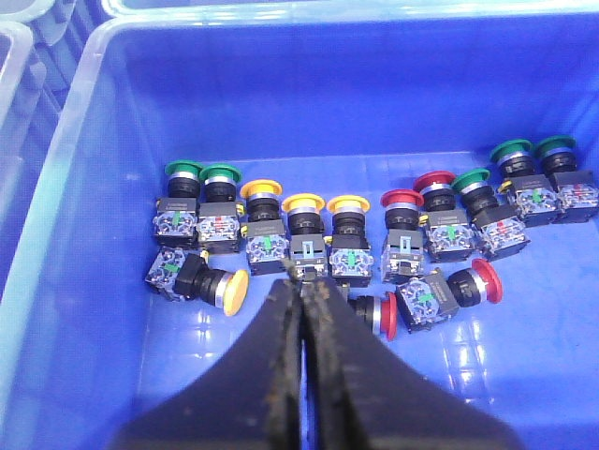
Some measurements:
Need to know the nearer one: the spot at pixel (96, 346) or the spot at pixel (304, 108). spot at pixel (96, 346)
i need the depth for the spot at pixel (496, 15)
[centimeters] 33.5
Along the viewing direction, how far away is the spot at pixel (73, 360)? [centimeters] 25.7
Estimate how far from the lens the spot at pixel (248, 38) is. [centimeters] 33.9
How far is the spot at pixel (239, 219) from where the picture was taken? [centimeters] 40.4
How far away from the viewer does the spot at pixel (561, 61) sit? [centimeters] 37.3
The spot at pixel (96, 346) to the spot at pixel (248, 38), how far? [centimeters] 23.2
